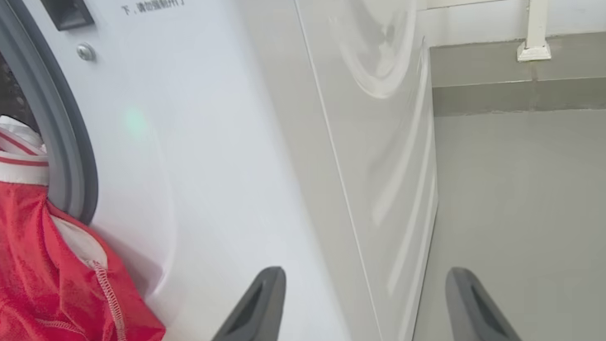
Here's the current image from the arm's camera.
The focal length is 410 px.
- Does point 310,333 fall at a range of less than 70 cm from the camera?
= yes
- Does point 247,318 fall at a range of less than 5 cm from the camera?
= no
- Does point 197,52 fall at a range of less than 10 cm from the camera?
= no
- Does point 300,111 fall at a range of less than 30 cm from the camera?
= yes
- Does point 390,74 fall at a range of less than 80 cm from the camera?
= yes
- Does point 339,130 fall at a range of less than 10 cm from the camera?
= no
